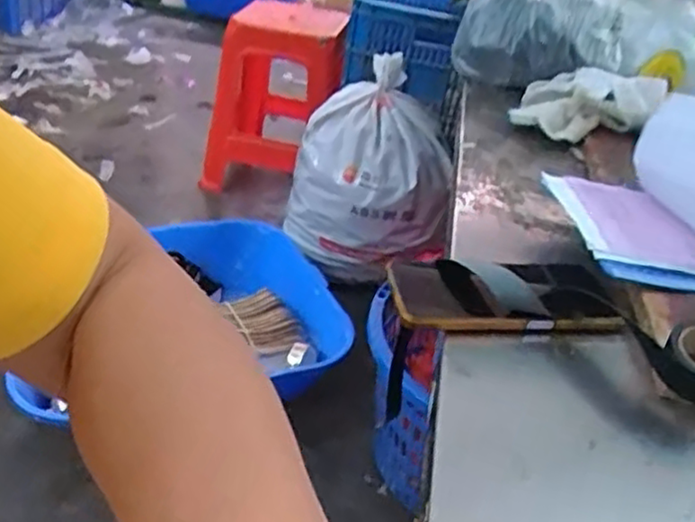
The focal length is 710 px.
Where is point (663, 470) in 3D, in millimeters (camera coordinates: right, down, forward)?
(181, 119, 410)

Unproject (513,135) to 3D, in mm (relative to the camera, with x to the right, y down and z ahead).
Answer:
(192, -145, 825)

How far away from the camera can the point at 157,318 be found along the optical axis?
9.51 inches

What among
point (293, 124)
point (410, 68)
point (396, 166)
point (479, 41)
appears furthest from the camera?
point (293, 124)

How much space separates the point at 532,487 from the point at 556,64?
62.6cm

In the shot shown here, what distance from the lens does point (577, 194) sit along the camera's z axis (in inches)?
25.58

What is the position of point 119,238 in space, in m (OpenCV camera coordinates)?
(-0.085, -0.009, 0.263)

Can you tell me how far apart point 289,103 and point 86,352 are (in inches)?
91.31

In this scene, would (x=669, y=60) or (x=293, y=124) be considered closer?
(x=669, y=60)

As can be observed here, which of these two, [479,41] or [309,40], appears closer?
[479,41]

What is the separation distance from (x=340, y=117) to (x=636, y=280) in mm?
1142

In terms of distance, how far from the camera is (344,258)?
1.678 metres

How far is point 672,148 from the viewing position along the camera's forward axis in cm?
59.4

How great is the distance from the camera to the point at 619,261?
52.4 centimetres

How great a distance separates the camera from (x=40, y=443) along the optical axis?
1.306 meters

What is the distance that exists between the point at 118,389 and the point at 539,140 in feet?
2.178

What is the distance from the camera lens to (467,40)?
911 millimetres

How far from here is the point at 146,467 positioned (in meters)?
0.216

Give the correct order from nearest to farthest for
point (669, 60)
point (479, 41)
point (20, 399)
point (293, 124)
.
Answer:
1. point (669, 60)
2. point (479, 41)
3. point (20, 399)
4. point (293, 124)

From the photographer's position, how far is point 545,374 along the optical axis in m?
0.479

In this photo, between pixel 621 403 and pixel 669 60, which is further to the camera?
pixel 669 60

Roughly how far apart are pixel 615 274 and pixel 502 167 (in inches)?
9.03

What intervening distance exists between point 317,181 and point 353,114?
172mm
